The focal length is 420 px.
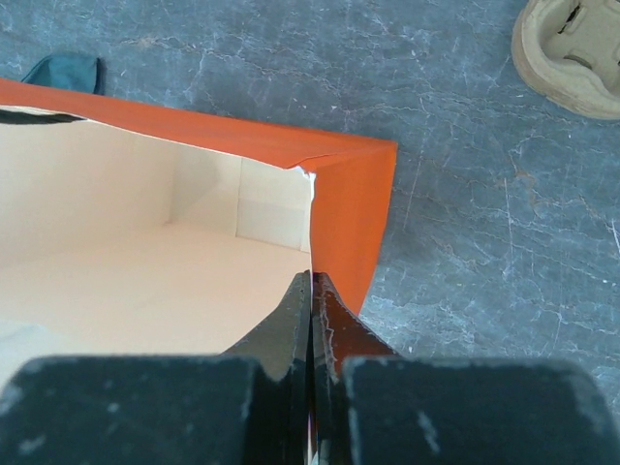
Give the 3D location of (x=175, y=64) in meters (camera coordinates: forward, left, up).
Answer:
(0.396, 0.126, 0.158)

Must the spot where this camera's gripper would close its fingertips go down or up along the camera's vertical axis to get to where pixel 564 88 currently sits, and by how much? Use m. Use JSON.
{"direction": "up", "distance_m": 0.109}

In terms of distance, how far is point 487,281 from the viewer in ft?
1.182

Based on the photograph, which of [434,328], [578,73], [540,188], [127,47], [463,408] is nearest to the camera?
[463,408]

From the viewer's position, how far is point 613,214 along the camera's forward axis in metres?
0.330

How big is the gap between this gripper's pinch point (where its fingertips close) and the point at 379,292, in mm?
245

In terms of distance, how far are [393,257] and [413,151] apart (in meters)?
0.094

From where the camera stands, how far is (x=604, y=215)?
332mm

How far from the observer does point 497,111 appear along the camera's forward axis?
33.9 cm

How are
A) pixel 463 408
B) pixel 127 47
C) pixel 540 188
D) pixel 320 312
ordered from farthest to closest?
1. pixel 127 47
2. pixel 540 188
3. pixel 320 312
4. pixel 463 408

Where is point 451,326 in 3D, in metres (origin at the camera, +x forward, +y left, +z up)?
(0.373, -0.128, -0.085)

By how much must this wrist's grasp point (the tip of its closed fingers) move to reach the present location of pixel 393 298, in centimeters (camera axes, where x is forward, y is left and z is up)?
(23.2, -7.6, -4.3)

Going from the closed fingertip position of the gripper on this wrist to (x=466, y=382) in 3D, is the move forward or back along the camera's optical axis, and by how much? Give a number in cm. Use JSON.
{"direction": "back", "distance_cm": 11.7}

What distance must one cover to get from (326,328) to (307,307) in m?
0.016

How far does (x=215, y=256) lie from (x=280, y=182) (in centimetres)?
9.2

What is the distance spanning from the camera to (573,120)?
1.073 ft

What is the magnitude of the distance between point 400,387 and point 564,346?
1.294ft

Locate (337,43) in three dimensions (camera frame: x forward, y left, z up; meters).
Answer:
(0.360, -0.024, 0.163)

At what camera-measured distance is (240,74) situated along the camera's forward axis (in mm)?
383

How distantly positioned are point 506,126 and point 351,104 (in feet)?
0.425

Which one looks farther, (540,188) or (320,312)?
(540,188)

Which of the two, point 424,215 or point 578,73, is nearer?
point 578,73

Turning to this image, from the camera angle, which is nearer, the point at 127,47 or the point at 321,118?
the point at 321,118

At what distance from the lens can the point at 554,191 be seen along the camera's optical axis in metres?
0.338

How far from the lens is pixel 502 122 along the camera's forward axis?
1.113ft

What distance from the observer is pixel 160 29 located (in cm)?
39.4

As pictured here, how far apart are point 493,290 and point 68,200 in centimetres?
33.2
